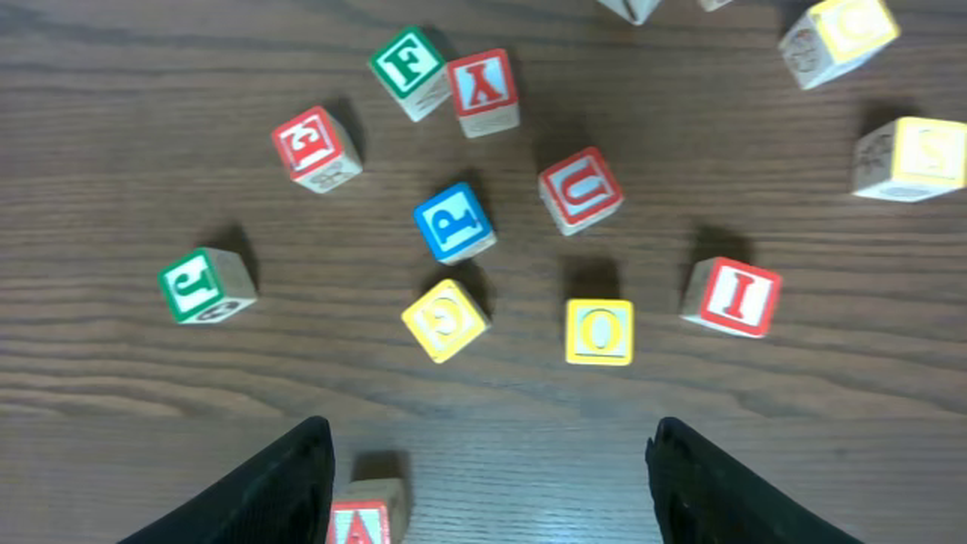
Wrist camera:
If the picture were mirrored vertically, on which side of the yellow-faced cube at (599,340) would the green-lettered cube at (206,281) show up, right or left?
Left

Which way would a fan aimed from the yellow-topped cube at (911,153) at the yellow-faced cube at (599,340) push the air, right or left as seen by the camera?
Left

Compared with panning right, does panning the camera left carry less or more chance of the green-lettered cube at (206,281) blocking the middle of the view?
More

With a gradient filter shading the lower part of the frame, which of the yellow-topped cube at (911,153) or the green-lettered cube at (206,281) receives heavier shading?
The green-lettered cube

